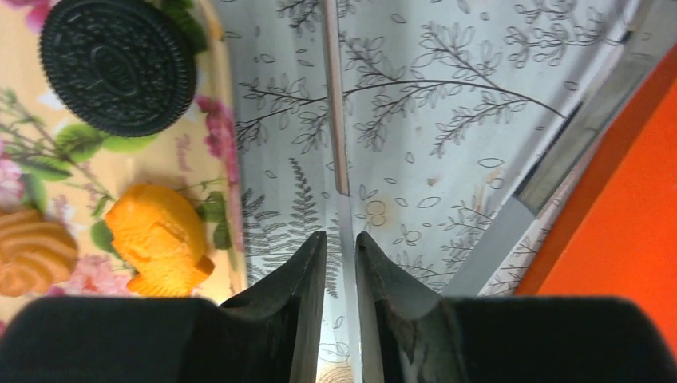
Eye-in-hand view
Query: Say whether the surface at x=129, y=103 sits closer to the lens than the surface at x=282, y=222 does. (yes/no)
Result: yes
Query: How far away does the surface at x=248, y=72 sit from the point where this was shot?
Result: The camera is 130 millimeters from the surface at x=248, y=72.
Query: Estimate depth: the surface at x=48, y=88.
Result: Around 125 millimeters.
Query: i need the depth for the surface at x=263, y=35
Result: 125 millimeters.
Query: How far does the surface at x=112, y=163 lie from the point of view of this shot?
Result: 138 millimeters or so.
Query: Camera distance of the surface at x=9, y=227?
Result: Roughly 137 millimeters.
